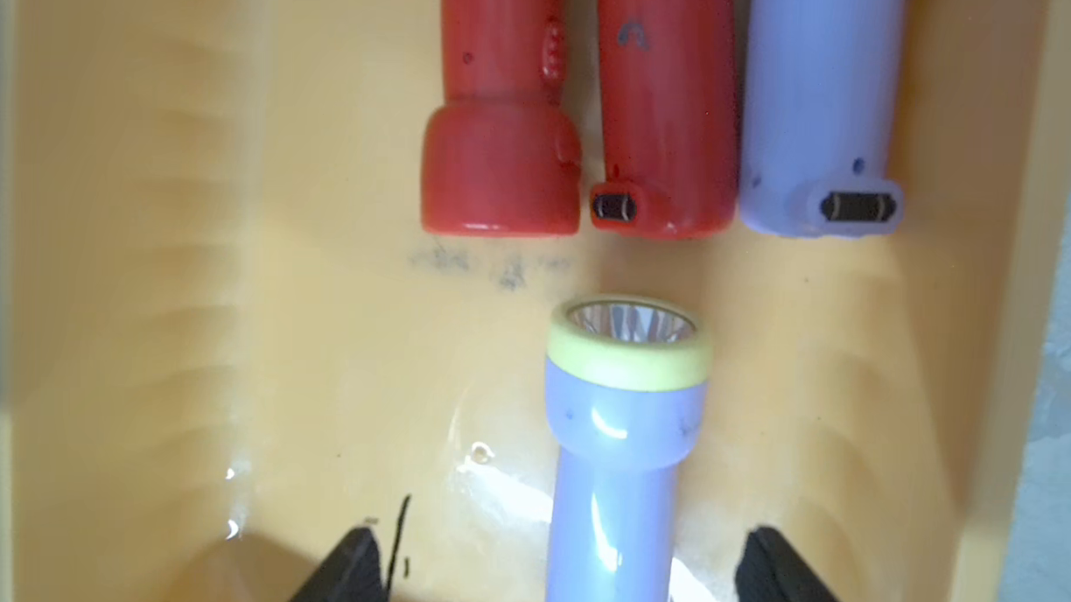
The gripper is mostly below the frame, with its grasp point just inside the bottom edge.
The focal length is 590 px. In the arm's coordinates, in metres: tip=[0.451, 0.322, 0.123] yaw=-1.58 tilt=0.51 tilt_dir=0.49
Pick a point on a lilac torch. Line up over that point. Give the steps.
Lilac torch: pixel (615, 514)
Going straight down, the gripper lands at: (623, 445)
Error right in the image ~ -0.003 m
Error up in the image ~ -0.019 m
Image right, in the arm's axes = (cos(yaw), sin(yaw)) = (cos(-1.58), sin(-1.58)) = (-0.009, -1.000)
Image up, in the arm's axes = (-sin(yaw), cos(yaw)) = (1.000, -0.009)
Move = error right * image right + error up * image up = -0.003 * (-0.009, -1.000) + (-0.019) * (1.000, -0.009) = (-0.019, 0.003) m
New position = tip + move = (0.451, 0.322) + (-0.019, 0.003) = (0.432, 0.325) m
Distance to move = sqrt((-0.019)**2 + 0.003**2) = 0.019 m
Lined up before moving (within 0.02 m)? 0.019 < 0.02, so yes
